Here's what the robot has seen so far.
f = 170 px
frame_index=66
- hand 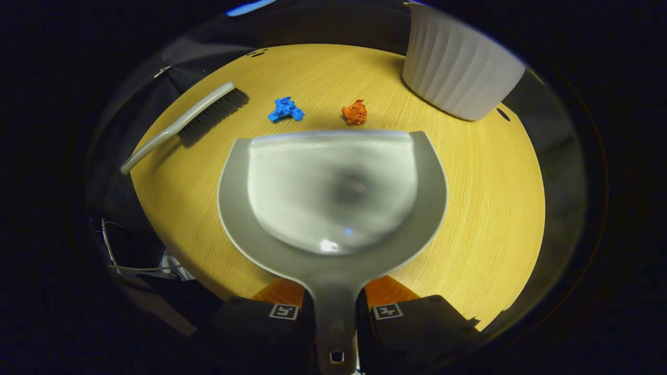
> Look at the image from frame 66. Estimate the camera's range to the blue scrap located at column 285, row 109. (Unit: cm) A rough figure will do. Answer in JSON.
{"value_cm": 18}
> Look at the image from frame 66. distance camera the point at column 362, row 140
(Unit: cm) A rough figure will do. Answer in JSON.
{"value_cm": 16}
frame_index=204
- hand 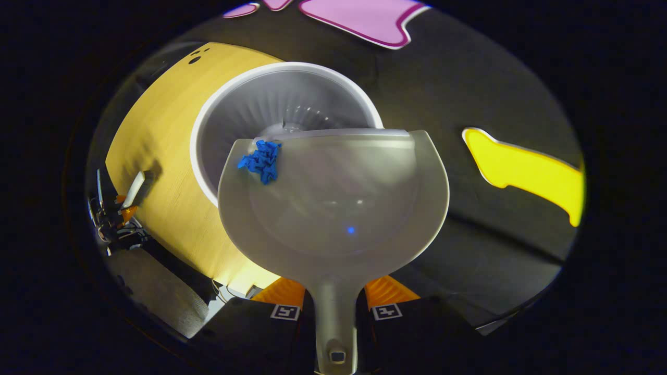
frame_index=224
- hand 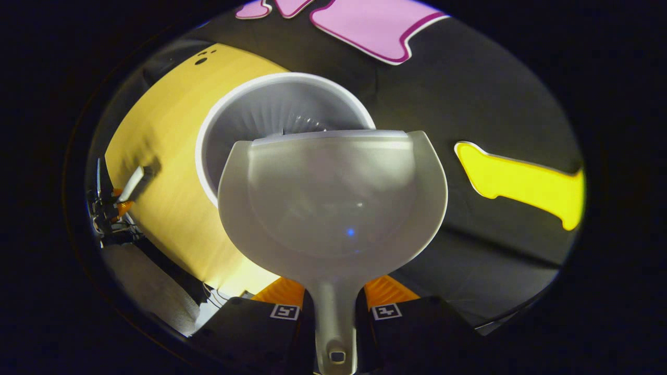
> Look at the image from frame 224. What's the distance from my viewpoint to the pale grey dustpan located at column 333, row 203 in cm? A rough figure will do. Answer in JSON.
{"value_cm": 15}
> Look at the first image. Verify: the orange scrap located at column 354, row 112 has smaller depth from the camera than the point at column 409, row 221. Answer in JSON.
{"value": false}
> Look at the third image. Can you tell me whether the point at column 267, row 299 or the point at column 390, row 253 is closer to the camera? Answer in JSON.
{"value": "point at column 267, row 299"}
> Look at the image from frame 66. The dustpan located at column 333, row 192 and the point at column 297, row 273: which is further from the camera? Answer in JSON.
{"value": "dustpan located at column 333, row 192"}
